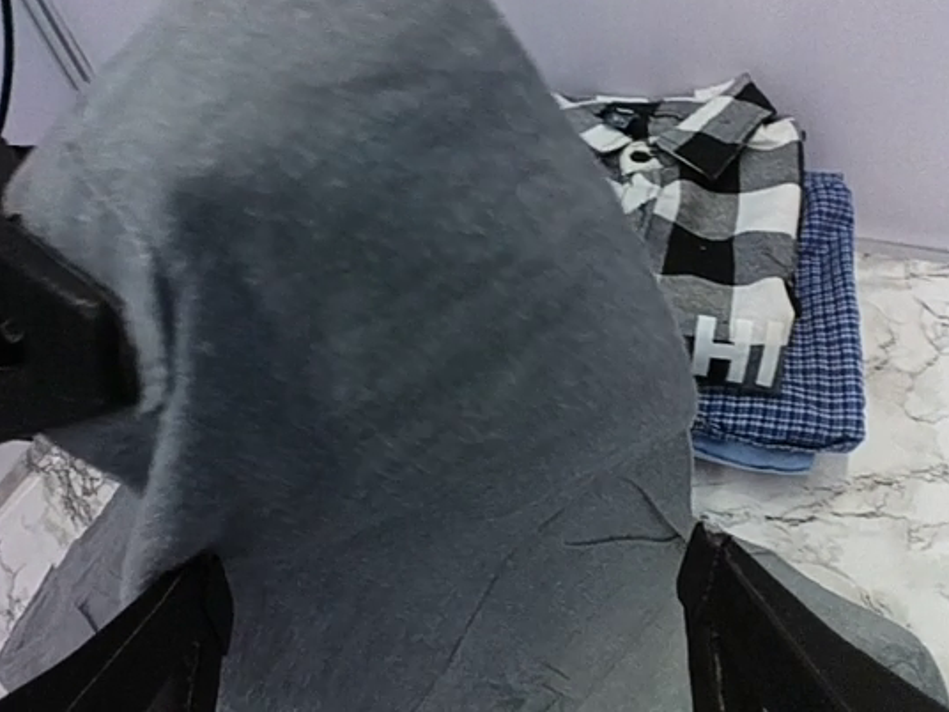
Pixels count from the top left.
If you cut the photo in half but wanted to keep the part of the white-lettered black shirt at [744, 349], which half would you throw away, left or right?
left
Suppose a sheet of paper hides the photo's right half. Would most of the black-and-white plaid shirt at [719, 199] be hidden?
yes
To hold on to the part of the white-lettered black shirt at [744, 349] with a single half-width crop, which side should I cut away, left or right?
left
